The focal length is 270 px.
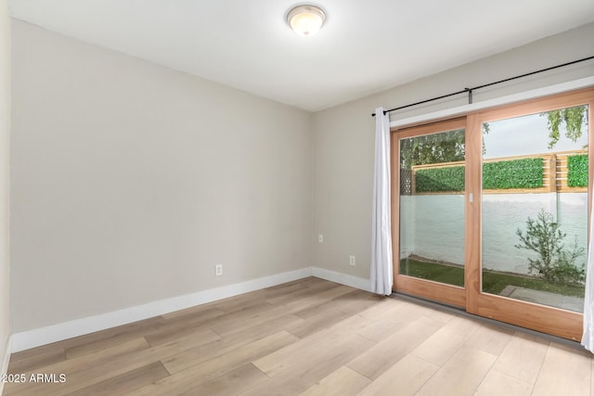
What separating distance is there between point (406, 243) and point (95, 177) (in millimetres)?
3328

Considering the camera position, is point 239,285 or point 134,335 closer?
point 134,335

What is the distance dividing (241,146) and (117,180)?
1405 mm

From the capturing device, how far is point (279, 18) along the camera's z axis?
2.07 metres

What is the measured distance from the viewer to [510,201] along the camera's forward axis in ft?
8.38

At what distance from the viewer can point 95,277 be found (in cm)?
240

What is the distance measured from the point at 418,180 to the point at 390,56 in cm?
141

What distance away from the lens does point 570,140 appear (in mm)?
2273

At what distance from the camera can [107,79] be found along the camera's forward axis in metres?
2.48

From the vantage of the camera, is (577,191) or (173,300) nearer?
(577,191)

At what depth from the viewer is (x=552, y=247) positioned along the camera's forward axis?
236 centimetres

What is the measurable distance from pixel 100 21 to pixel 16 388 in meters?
2.58

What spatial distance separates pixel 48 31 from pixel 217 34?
1357mm

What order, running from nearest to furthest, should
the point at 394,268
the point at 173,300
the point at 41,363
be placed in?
the point at 41,363, the point at 173,300, the point at 394,268

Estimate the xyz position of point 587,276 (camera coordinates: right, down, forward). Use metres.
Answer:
(2.16, 0.58, 2.03)

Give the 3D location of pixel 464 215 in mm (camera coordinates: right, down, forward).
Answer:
(1733, 182, 2836)

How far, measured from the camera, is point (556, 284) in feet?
7.64

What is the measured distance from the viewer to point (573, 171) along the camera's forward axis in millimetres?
2250

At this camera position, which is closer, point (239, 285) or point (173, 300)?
point (173, 300)

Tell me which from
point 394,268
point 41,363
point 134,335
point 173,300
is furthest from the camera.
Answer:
point 394,268

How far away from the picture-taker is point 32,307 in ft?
6.97

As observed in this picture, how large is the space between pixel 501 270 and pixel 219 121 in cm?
333

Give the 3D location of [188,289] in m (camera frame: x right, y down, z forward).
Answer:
(-1.17, 0.99, 2.97)
